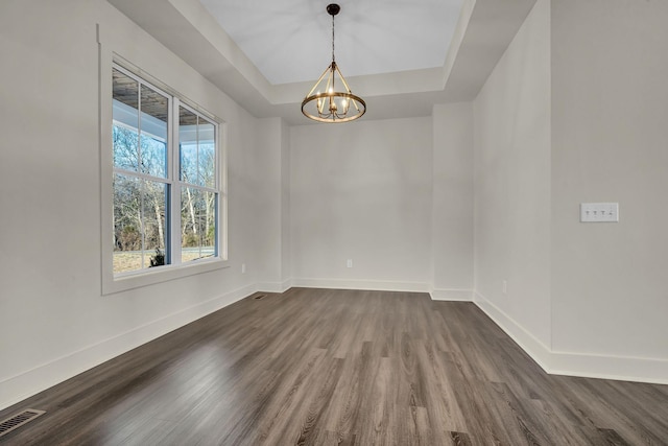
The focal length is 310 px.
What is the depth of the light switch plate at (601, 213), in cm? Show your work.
Edge pixels: (580, 212), (619, 212)
True size ≈ 26.4 cm
Size in the image = 619 − 580 = 39 px
Depth = focal length × true size ÷ size in the image = 310 × 26.4 ÷ 39 = 209.8 cm
